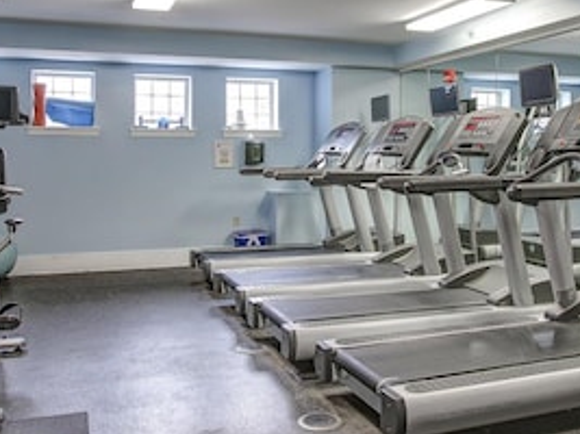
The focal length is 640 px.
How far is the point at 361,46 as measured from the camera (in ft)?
25.0

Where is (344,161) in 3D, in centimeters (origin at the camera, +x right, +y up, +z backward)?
(51, 53, -582)

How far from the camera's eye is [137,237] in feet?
24.1

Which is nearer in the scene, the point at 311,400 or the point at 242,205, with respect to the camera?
the point at 311,400

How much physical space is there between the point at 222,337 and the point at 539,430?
2.26 m

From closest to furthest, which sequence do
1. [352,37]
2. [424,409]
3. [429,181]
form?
1. [424,409]
2. [429,181]
3. [352,37]

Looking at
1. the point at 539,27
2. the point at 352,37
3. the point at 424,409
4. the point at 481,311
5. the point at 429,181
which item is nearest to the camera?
the point at 424,409

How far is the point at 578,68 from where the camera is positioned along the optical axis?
21.7 feet

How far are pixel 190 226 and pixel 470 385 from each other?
5149 mm

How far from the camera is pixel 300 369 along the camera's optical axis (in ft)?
12.5

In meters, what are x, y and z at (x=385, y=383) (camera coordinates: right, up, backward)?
(0.42, -0.71, -2.81)

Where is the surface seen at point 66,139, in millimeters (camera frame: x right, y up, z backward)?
(-2440, 869, -7022)

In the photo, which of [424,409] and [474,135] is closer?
[424,409]

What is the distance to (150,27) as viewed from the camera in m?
6.71

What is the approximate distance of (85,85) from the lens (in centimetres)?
718

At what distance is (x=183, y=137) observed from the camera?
7.42m

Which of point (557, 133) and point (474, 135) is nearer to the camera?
point (557, 133)

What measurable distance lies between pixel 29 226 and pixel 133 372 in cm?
375

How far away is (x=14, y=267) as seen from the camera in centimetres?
682

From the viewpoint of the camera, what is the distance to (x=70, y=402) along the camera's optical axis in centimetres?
341

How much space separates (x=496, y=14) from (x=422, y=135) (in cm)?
197

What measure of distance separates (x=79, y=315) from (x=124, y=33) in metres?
3.11

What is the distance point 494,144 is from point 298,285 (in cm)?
185
